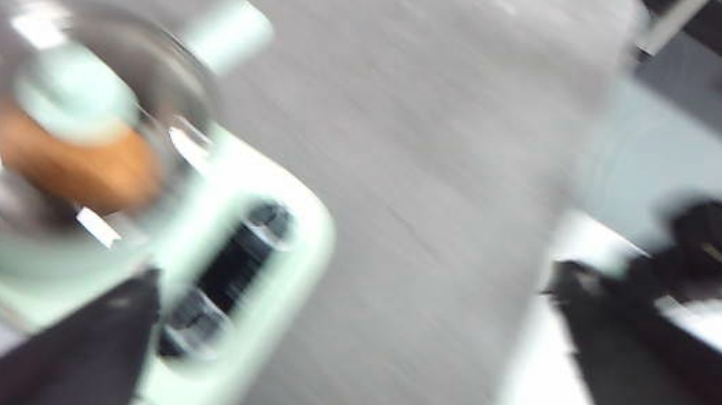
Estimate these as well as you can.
Input: What forward distance along the approach axis separates the fingertips from the lid at [163, 71]? Round it.
Output: About 27 centimeters.
Input: For the next grasp on the lid at [163, 71], shift left or shift right?
Output: Should be left.
